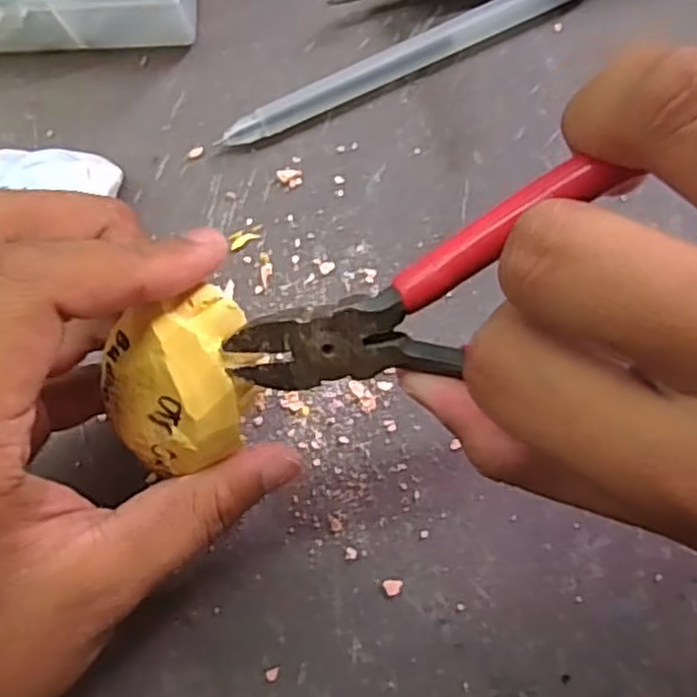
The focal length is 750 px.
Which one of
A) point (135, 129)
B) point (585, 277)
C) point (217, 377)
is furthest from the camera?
point (135, 129)

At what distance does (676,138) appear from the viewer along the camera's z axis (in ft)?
0.397

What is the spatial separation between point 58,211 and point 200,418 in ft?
0.191

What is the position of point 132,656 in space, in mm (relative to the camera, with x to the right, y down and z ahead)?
(-68, 97, 233)

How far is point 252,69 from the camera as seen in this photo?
0.834 feet

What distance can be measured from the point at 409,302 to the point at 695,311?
2.36 inches

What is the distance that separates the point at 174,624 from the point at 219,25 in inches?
7.77

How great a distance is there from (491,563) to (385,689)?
5.0 cm

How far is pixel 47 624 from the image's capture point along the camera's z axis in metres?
0.166

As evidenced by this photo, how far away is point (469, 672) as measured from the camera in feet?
0.744

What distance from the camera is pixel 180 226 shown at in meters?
0.247

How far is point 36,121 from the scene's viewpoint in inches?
10.06

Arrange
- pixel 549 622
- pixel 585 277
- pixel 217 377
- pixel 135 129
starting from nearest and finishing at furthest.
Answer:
pixel 585 277 → pixel 217 377 → pixel 549 622 → pixel 135 129

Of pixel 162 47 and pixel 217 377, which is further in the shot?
pixel 162 47

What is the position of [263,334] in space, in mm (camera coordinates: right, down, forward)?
(-19, -3, 170)

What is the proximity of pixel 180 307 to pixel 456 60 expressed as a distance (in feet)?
0.448

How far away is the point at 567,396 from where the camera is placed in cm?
13.2

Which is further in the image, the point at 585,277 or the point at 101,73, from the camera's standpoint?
the point at 101,73

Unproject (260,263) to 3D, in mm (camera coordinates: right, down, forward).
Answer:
(-29, -27, 245)

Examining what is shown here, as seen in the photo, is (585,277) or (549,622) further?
(549,622)

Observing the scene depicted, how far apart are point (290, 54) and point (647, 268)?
173 millimetres

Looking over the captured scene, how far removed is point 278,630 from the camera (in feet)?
0.759

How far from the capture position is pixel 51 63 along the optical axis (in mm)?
259
